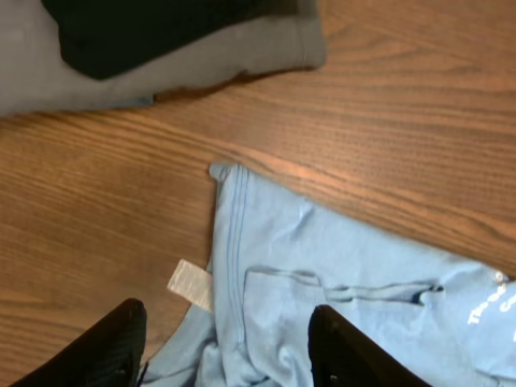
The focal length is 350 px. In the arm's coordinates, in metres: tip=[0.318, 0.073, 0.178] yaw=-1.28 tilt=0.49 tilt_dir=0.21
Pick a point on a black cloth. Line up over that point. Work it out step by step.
Black cloth: pixel (117, 33)
Where the gripper would land: (219, 246)
Gap right in the picture ≈ -0.058 m
Gap up in the picture ≈ 0.124 m
Picture right, in the arm's axes = (cos(yaw), sin(yaw)) = (cos(-1.28), sin(-1.28)) = (0.287, -0.958)
Picture up, in the arm's axes = (-sin(yaw), cos(yaw)) = (0.958, 0.287)
Move = gap right * picture right + gap up * picture up = -0.058 * (0.287, -0.958) + 0.124 * (0.958, 0.287) = (0.102, 0.091) m
Target = tip + move = (0.318, 0.073) + (0.102, 0.091) = (0.420, 0.164) m
Distance to move = sqrt(0.102^2 + 0.091^2) = 0.137 m
Lined up already (within 0.02 m)? 0.137 >= 0.02, so no
